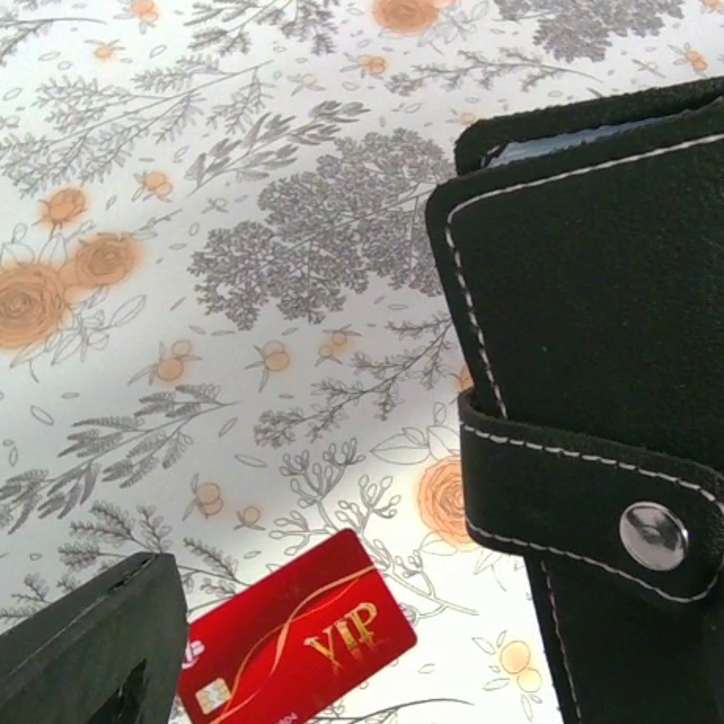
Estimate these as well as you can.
Which edge of the photo, right or left, is the metal snap stud nearer to?
=> right
If air were blown at the metal snap stud from the photo's middle outward, which way would the metal snap stud be pushed, left or right?
=> right
